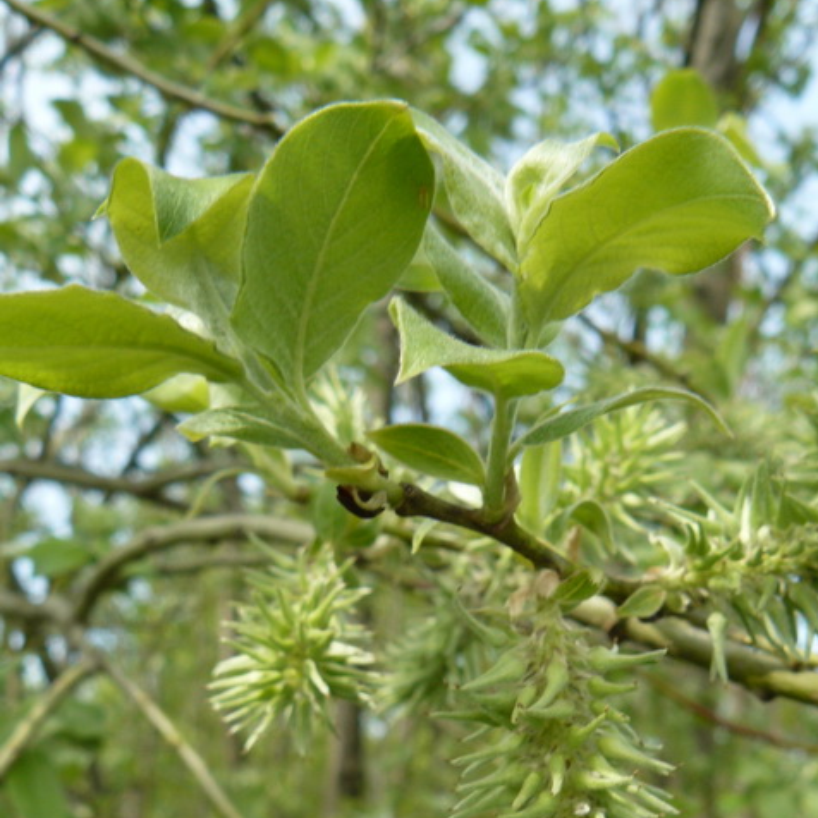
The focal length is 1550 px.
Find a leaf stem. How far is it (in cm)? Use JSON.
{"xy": [499, 459], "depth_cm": 18.0}
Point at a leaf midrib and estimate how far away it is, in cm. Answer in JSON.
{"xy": [323, 258], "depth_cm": 17.3}
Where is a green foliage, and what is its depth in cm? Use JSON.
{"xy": [329, 232], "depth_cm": 17.2}
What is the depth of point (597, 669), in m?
0.182
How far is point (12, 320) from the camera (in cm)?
16.6
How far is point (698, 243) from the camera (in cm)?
17.6
